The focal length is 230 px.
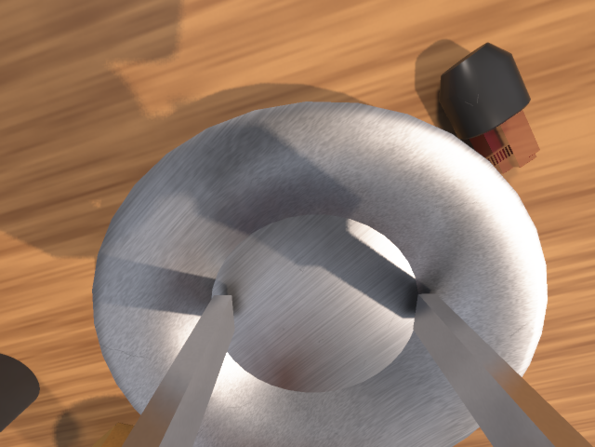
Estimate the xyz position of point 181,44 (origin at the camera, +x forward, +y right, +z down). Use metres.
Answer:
(0.070, -0.035, -0.054)

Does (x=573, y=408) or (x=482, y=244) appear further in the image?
(x=573, y=408)

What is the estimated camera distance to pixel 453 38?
0.069 meters

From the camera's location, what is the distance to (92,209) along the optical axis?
0.085 metres

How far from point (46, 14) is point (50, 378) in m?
0.145

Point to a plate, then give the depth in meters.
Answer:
[319,275], 0.087 meters

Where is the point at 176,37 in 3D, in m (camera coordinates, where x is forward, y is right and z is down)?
(0.070, -0.037, -0.056)

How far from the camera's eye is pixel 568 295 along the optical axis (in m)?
0.094

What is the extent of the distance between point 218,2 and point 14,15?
0.061m

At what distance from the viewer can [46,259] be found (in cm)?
9.0

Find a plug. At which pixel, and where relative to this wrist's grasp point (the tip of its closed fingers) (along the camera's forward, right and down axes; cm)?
(490,106), offset (-2.5, 4.2, -6.5)

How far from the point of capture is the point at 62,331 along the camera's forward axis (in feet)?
0.328

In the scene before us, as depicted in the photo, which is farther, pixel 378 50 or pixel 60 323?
pixel 60 323

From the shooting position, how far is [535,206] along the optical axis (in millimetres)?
84

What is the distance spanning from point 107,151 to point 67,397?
0.121 meters

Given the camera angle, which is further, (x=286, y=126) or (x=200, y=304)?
(x=200, y=304)

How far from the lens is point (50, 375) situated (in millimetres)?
107

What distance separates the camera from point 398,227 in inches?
3.11

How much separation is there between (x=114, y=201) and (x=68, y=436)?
0.132 metres
